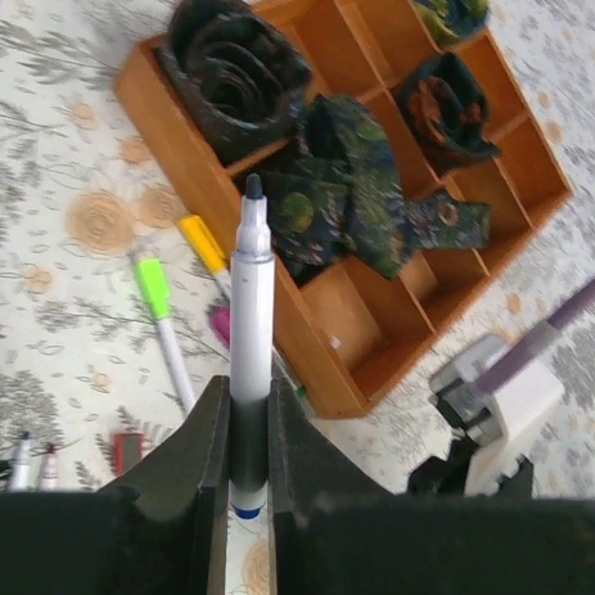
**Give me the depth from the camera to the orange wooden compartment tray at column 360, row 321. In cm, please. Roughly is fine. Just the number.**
42

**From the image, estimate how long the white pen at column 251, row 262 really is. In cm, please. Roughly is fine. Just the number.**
7

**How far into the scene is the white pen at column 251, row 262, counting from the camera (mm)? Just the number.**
111

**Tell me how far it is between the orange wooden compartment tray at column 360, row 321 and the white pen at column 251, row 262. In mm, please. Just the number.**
315

